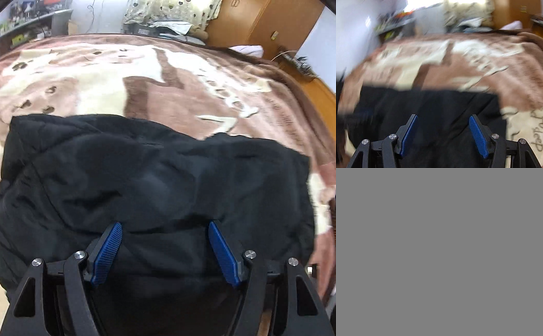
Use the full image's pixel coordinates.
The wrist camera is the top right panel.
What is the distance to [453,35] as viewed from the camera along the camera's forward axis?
972 millimetres

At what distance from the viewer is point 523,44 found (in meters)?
0.517

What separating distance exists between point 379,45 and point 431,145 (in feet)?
7.310

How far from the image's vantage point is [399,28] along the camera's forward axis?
1.593 metres

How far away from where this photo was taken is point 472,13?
143.1 cm

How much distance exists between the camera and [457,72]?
0.490 m

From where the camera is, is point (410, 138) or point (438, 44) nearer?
point (410, 138)

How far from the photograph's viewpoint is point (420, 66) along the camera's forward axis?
1.890 ft

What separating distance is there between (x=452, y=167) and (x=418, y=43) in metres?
0.993

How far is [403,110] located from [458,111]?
0.171m

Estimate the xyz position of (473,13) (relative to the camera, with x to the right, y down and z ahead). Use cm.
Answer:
(58.1, -127.2, 143.1)

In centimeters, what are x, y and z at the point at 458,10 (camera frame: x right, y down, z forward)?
(30.2, -129.3, 141.8)

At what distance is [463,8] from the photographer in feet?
4.580

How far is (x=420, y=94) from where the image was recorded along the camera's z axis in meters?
0.344

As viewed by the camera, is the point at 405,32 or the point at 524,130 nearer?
the point at 524,130

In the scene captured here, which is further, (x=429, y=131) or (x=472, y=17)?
(x=472, y=17)

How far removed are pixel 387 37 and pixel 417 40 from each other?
111.8cm
